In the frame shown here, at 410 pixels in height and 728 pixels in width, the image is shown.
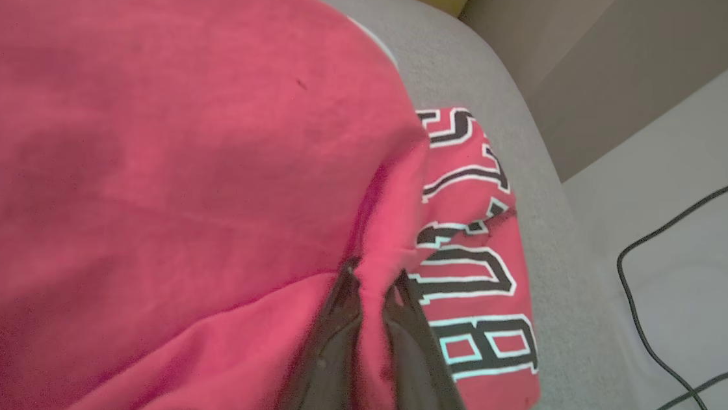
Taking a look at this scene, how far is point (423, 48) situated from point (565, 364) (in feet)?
0.87

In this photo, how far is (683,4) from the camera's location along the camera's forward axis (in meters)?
0.29

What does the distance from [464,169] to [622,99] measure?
38.9cm

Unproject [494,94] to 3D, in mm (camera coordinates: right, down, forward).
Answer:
(118, -100, 299)

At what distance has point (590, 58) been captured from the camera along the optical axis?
0.34 metres

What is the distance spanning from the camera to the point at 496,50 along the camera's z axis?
1.305ft

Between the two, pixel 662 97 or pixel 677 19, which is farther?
pixel 662 97

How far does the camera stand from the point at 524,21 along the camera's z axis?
0.36 metres

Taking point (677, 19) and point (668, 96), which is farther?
point (668, 96)

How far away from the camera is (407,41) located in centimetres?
28.8

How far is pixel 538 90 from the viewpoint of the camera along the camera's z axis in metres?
0.37

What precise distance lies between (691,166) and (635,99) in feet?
0.41

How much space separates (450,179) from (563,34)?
0.923 feet

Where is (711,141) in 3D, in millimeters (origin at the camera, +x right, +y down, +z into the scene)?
(451, -84, 399)

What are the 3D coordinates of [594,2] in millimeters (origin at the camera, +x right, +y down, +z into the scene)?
(210, -184, 299)

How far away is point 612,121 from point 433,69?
33.0 centimetres

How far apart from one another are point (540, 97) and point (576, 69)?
43 millimetres

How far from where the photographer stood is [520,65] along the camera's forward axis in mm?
375

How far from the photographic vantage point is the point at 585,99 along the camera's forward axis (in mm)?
395

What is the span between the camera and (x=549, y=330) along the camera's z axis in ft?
0.58

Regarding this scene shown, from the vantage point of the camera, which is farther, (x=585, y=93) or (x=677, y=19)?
(x=585, y=93)
